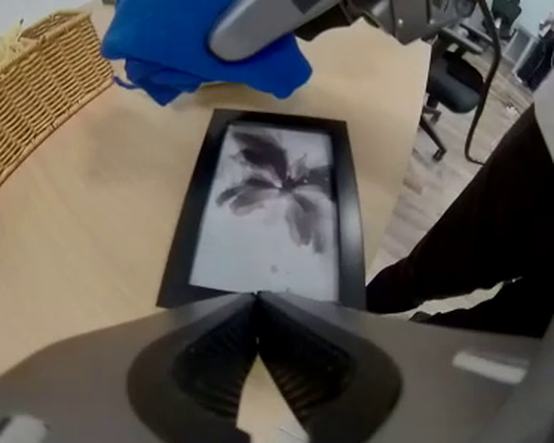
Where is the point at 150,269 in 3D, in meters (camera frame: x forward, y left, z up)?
(0.127, 0.078, -0.032)

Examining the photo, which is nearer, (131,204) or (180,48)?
(180,48)

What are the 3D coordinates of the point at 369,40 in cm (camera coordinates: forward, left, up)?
(27.4, -15.3, 27.3)

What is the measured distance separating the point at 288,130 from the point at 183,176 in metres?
0.090

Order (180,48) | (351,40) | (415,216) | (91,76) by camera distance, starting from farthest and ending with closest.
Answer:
1. (415,216)
2. (351,40)
3. (91,76)
4. (180,48)

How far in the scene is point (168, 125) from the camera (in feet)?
0.563

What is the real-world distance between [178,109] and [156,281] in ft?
0.507

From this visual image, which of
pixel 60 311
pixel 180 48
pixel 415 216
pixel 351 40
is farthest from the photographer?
pixel 415 216

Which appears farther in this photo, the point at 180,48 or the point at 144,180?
the point at 144,180

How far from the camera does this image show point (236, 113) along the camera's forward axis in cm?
17.1

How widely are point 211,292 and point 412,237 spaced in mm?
1232

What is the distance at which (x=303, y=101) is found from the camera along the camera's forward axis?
0.644ft

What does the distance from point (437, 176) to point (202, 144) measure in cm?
157.7

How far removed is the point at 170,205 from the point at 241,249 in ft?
0.199

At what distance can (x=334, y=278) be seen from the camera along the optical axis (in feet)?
0.422

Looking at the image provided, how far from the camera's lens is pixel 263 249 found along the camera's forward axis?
0.131 m

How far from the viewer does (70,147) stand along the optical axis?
0.153m

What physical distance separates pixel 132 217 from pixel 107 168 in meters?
0.057

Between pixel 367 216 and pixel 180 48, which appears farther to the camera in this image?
pixel 367 216

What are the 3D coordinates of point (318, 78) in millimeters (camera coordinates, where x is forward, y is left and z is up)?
(215, -49, 155)

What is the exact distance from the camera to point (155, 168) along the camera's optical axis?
154 mm

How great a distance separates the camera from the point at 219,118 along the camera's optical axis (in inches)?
6.60

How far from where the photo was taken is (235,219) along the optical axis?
0.137 m
